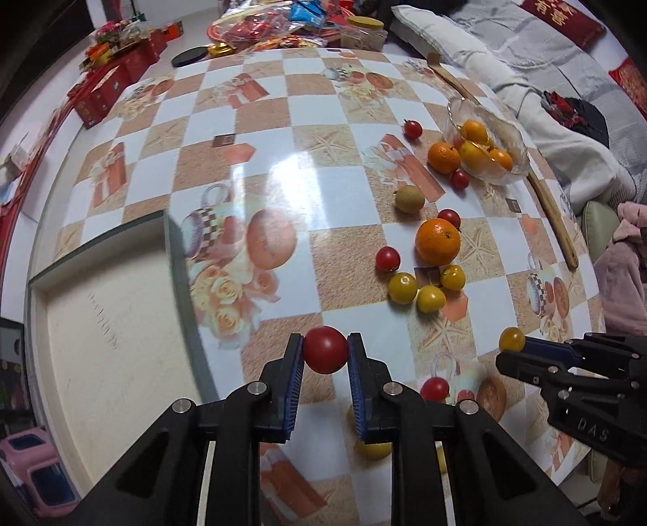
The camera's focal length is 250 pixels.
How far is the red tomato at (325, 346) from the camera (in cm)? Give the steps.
Actual span ~ 2.3 cm
Endpoints: (325, 325), (325, 374)
Span in the image = 374 - 325 = 49 px
Distance = focal length * actual span / span in the image = 250 * 2.3 / 49 = 11.7 cm
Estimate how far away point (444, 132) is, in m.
0.234
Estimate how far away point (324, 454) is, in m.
0.151
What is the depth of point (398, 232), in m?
0.208
